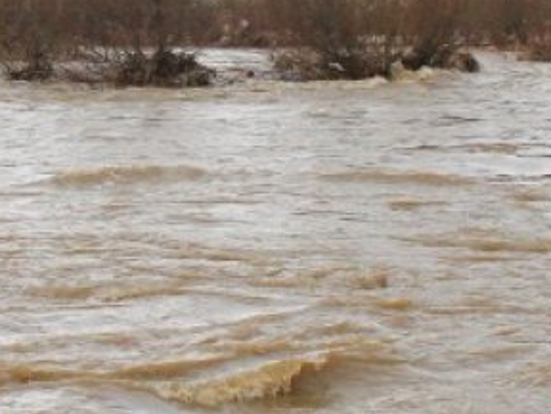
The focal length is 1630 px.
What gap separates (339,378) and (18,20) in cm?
2369

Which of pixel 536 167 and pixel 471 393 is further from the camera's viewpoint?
pixel 536 167

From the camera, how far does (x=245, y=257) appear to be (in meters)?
10.5

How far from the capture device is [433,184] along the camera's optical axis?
14.5 meters

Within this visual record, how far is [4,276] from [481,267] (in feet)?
9.52

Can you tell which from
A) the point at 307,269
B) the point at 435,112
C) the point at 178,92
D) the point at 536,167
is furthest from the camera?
the point at 178,92

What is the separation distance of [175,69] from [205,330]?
20.6m

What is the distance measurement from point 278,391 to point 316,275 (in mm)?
2733

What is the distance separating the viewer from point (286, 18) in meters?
29.9

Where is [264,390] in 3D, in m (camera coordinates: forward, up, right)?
(7.13, -0.80, -0.05)

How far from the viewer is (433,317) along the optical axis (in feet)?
28.3

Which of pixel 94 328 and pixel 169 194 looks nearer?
pixel 94 328

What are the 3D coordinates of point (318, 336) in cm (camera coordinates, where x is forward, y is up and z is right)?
(815, -64, 22)

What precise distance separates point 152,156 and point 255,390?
990 centimetres

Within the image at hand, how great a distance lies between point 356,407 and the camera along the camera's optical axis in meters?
6.90

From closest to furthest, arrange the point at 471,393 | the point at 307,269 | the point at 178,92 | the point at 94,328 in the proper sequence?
the point at 471,393, the point at 94,328, the point at 307,269, the point at 178,92

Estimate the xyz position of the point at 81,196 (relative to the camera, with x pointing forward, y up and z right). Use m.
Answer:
(13.80, 0.09, -1.62)

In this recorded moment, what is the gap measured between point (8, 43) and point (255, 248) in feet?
64.9

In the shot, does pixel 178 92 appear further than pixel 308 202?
Yes

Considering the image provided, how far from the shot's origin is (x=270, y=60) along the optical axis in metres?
30.7

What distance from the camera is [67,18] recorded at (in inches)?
1146

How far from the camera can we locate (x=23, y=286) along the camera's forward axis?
948 cm

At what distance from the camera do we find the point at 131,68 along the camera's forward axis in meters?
28.4
